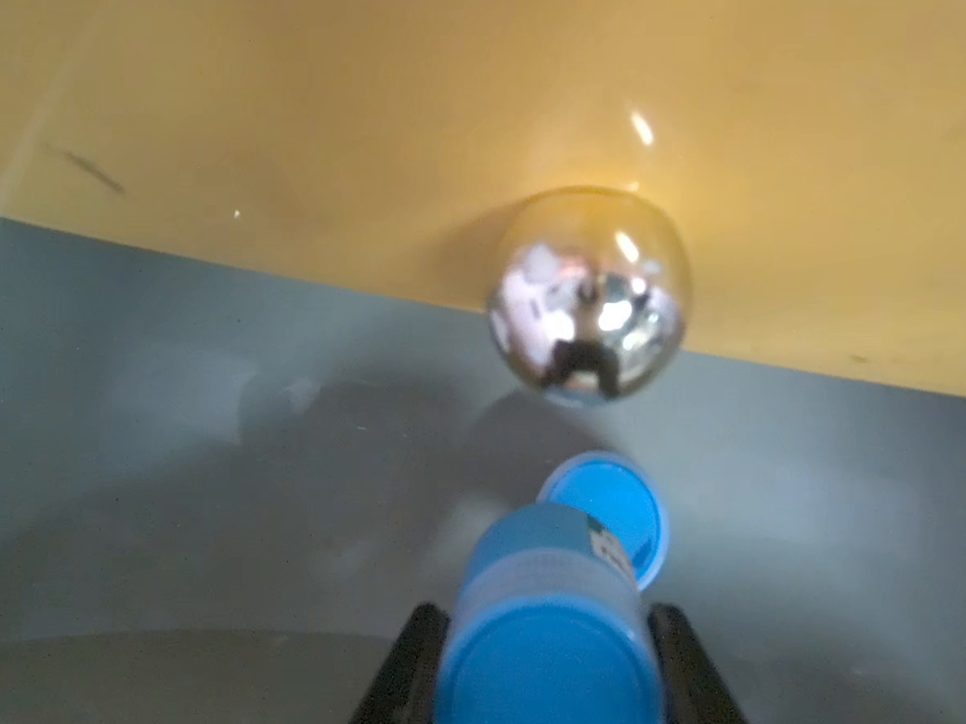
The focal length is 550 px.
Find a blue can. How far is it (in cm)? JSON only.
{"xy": [550, 682], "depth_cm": 7.5}
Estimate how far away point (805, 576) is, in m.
0.16
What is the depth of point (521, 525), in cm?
9.3
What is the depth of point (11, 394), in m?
0.12
